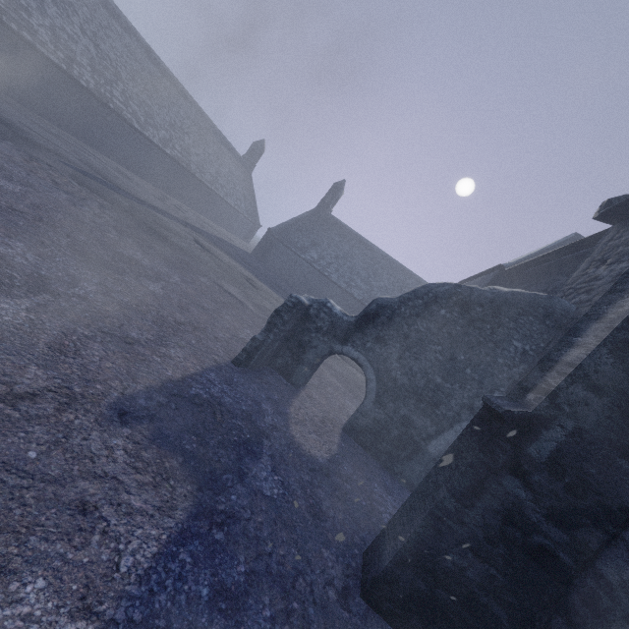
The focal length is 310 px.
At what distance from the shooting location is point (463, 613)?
9.38 feet

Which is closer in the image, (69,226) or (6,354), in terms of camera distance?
(6,354)

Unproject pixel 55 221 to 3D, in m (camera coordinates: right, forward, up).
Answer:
(-5.05, 6.14, 1.81)

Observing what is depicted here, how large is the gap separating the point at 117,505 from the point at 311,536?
1.98 metres

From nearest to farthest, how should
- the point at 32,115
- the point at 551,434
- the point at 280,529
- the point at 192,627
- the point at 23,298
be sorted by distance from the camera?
1. the point at 192,627
2. the point at 551,434
3. the point at 280,529
4. the point at 23,298
5. the point at 32,115

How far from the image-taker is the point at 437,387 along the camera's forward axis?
612cm

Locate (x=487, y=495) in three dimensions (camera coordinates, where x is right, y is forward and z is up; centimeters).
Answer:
(157, 285, -164)

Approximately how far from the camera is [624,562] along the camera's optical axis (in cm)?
243

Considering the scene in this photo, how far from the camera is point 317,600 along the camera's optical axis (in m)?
2.71

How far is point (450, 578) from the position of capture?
289cm

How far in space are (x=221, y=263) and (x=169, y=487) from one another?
42.8ft

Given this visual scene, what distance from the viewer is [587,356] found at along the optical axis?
8.89 ft

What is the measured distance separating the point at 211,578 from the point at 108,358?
2569 millimetres

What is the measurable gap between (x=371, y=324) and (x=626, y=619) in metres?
4.86

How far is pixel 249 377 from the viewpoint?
575cm

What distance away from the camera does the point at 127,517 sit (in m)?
2.28

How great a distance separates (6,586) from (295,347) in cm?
545

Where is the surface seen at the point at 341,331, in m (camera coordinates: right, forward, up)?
(0.57, 6.67, -0.36)

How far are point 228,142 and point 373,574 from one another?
45.6 metres

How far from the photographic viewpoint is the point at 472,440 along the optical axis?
3.13 metres

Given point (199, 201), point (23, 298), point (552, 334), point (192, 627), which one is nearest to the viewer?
point (192, 627)

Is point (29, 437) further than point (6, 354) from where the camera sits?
No

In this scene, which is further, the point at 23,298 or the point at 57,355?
the point at 23,298
